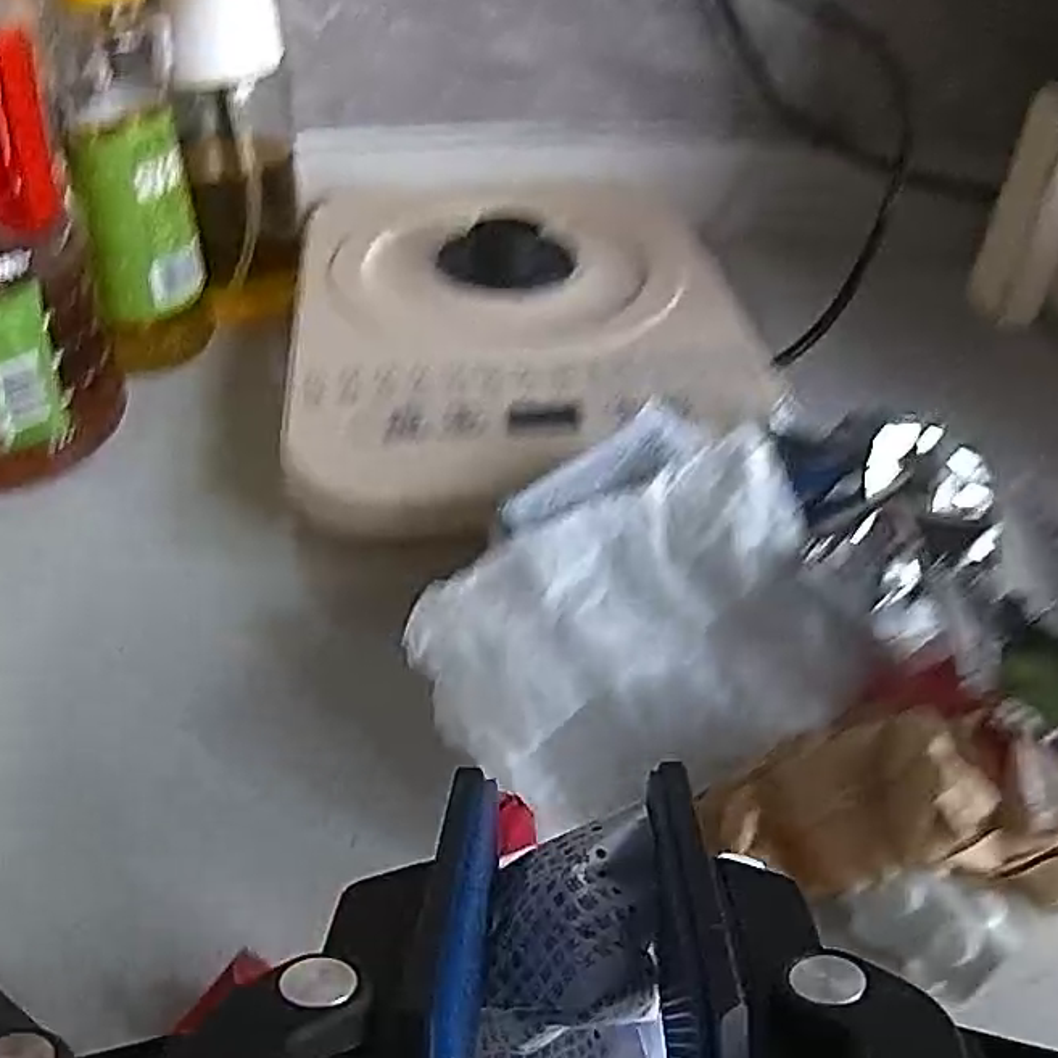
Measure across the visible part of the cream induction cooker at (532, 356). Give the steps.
Actual span: about 17.3 cm
Edge pixels: (287, 368), (760, 345)
Apparent span = sqrt((760 - 287)^2 + (368 - 345)^2) = 474 px
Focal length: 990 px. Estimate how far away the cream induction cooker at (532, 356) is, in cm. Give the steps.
Distance = focal length * actual span / apparent span = 990 * 17.3 / 474 = 36.1 cm
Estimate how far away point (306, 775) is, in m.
0.249
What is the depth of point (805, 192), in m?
0.481
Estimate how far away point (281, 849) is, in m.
0.233
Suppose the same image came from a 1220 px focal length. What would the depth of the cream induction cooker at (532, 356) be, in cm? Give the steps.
Distance = focal length * actual span / apparent span = 1220 * 17.3 / 474 = 44.5 cm
